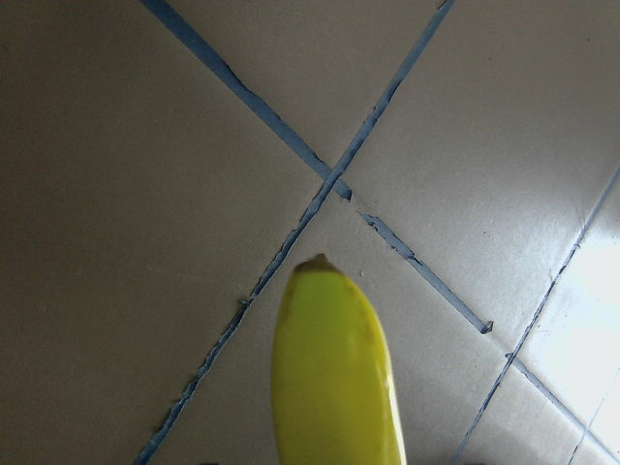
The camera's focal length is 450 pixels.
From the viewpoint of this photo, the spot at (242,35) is 27.1 cm away.
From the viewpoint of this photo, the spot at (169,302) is 28.8 cm away.
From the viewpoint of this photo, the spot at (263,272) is 32.3 cm away.
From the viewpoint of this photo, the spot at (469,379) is 52.7 cm away.
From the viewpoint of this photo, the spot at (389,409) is 12.1 cm away.
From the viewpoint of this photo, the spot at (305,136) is 31.4 cm away.
